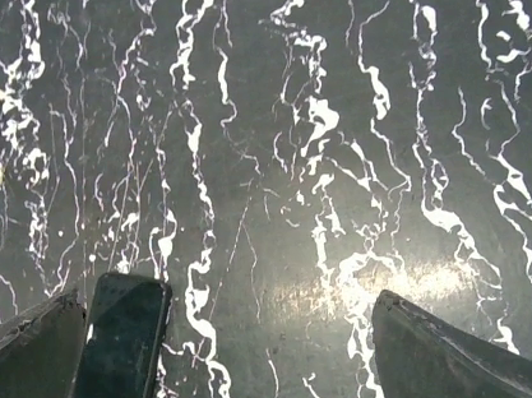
1. How far away is the matte black rectangular phone case seen at x=115, y=286 from the hand's fingertips? Tell me briefly.
Around 343 mm to the matte black rectangular phone case seen at x=115, y=286.
